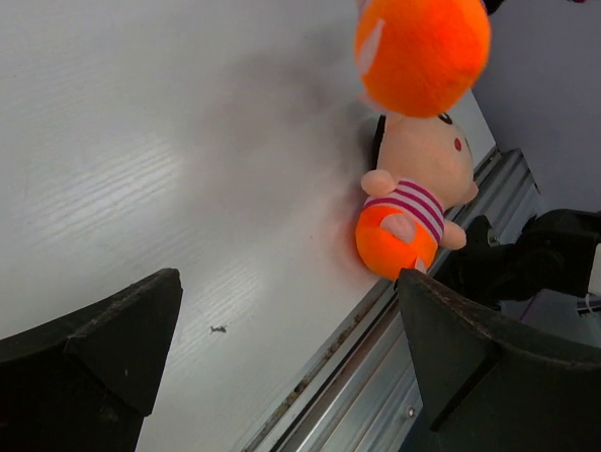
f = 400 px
How far away does the metal rail at (382, 388) sit from the point where this was shot? 36.4 centimeters
Any idea how far the spot at (28, 315) is from the spot at (593, 62)? 69.2 centimeters
Not the pixel distance, the real one: how far is the metal rail at (382, 388) from the spot at (481, 236)? 25.7 centimeters
Report the depth difference of the spot at (223, 51) with respect to the spot at (148, 257). 7.0 centimeters
how far the spot at (148, 257) from the spot at (223, 51) 18.4 centimeters
Which would the camera see as farther away: the spot at (93, 57) or the spot at (481, 236)? The spot at (481, 236)
Please compute the straight-line distance between the spot at (93, 57) and the spot at (81, 397). 25.1 centimeters
How far into the scene is the spot at (28, 315), counting from the camera? 21.4 centimeters
